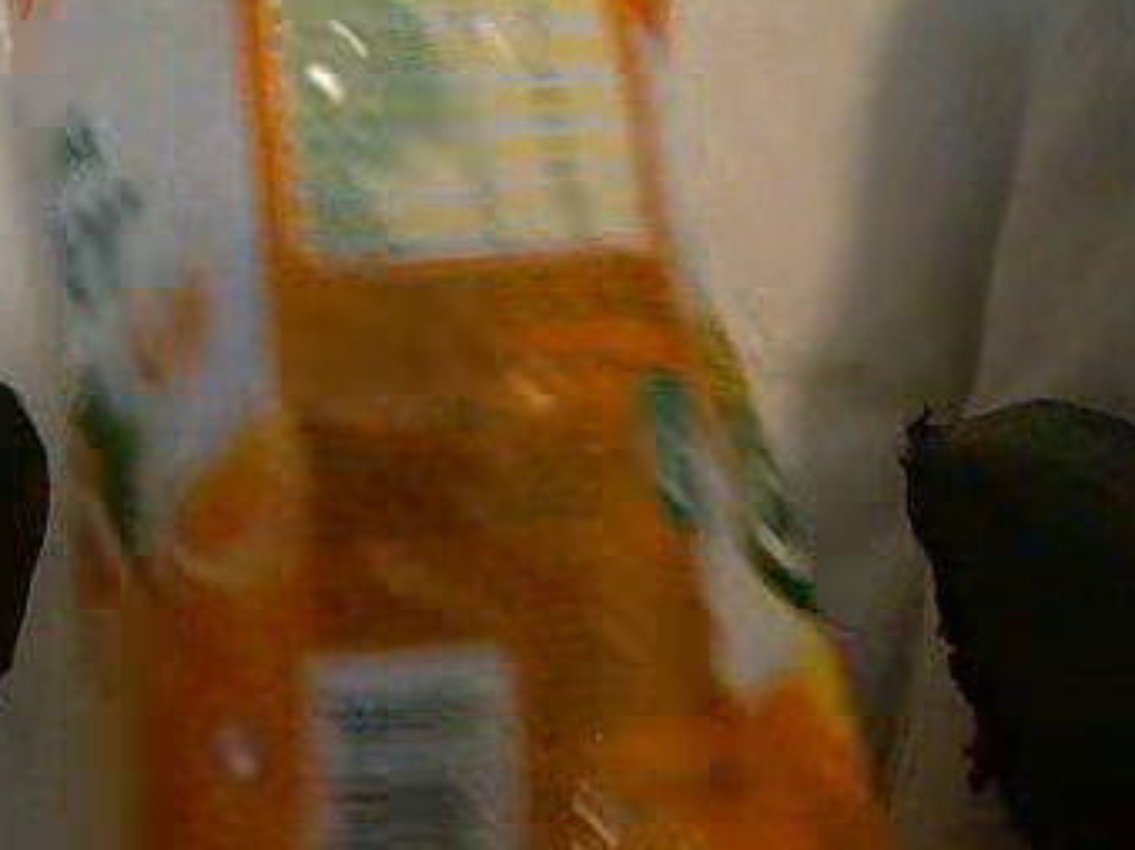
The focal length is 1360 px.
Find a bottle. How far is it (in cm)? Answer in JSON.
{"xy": [503, 841], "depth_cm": 7.1}
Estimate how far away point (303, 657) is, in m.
0.076
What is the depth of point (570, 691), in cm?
7.4
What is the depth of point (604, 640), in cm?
7.5
